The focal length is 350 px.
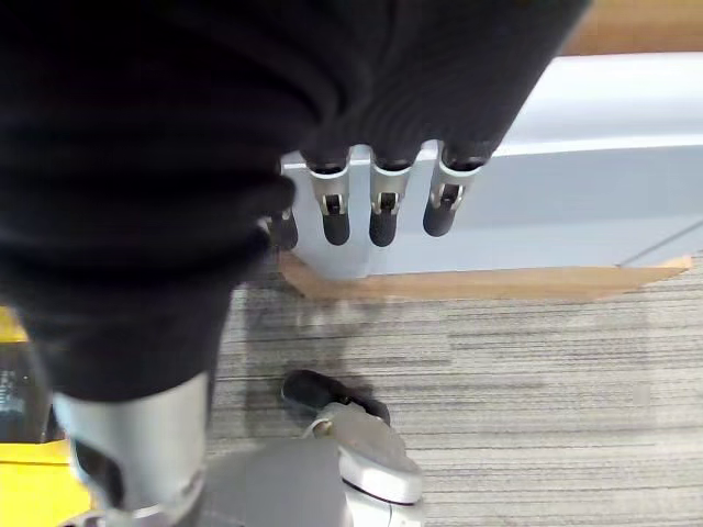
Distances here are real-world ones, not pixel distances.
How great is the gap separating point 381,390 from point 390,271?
0.804ft

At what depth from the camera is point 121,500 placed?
75 millimetres

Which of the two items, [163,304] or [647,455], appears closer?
[163,304]

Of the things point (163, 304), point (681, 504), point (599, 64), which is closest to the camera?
point (163, 304)

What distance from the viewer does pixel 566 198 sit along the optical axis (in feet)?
0.787

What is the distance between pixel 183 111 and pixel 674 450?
0.789 m

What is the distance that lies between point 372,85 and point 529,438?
64.1cm

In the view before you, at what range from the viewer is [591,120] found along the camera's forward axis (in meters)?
0.170

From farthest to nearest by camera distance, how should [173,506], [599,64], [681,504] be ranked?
[681,504]
[599,64]
[173,506]

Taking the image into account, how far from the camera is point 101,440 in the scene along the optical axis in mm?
65

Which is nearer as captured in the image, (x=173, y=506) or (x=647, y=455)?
(x=173, y=506)

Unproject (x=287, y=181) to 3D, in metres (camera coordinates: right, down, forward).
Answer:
(-0.010, -0.021, 0.072)

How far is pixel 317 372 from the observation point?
1.962 ft

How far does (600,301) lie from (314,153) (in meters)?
0.659

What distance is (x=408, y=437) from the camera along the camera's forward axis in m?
0.570

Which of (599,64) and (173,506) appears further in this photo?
(599,64)

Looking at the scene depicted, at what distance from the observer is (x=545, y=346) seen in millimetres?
576

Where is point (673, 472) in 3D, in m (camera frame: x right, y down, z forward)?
(0.529, 0.294, 0.525)

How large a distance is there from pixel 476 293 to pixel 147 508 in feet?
1.799

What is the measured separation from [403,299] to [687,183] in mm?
412

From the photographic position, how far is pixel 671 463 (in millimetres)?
527

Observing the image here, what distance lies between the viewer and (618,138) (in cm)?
18.2

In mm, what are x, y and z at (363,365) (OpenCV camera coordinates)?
(50, 142, 596)
